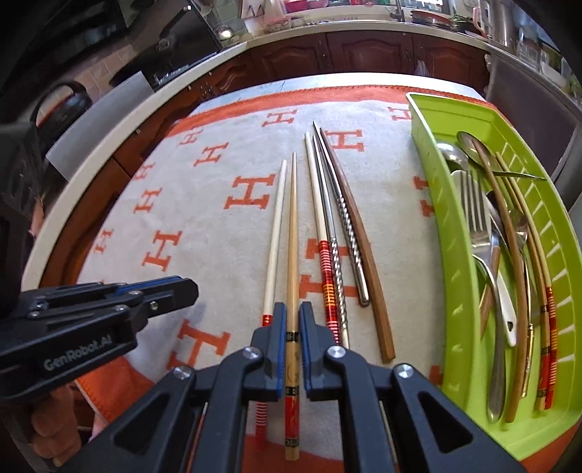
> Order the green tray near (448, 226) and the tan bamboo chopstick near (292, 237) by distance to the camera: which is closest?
The green tray
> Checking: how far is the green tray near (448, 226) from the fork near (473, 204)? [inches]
1.1 in
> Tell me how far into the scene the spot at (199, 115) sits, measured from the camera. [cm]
41.1 cm
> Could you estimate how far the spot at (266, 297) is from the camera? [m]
0.142 m
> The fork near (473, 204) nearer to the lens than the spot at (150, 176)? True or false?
True
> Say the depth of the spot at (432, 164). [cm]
13.8 cm
